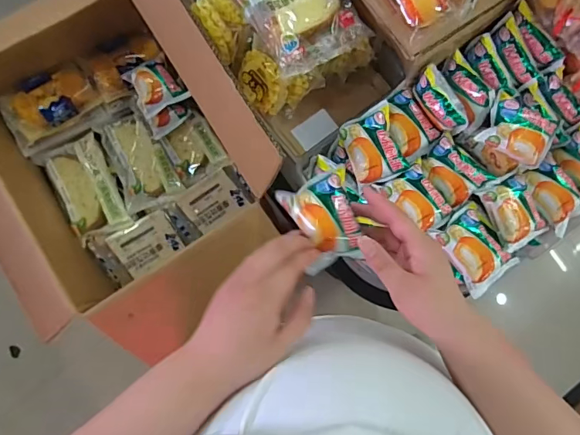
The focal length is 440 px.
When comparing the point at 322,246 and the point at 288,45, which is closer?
the point at 322,246

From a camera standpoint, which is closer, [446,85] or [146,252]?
[446,85]

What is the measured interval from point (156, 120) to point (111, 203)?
163 mm

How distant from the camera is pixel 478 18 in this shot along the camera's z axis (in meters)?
0.504

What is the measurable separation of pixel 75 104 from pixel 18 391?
3.437 ft

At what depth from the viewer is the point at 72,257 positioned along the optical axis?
0.756 meters

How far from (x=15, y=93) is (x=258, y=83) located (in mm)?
428

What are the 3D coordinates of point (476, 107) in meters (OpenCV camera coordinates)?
(0.243, -0.144, 0.542)

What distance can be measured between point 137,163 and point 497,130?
1.986 ft

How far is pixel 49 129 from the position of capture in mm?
784

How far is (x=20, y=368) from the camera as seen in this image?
4.763 ft

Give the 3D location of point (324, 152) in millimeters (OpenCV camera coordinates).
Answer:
(53, -94, 633)

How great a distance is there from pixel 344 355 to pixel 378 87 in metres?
0.418

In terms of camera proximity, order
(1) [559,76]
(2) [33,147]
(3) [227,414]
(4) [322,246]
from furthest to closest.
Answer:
(2) [33,147] > (1) [559,76] > (4) [322,246] > (3) [227,414]

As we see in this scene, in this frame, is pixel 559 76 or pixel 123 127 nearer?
pixel 559 76

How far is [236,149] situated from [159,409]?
40.1cm

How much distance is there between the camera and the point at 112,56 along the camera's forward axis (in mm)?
785

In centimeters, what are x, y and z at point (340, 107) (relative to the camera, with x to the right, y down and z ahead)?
(8.0, -16.8, 66.1)

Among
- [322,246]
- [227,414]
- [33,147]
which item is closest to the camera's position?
[227,414]

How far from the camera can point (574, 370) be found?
62.21 inches

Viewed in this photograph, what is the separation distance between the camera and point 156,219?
81.1 centimetres

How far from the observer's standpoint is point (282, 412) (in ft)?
1.208

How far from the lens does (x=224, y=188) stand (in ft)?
2.613
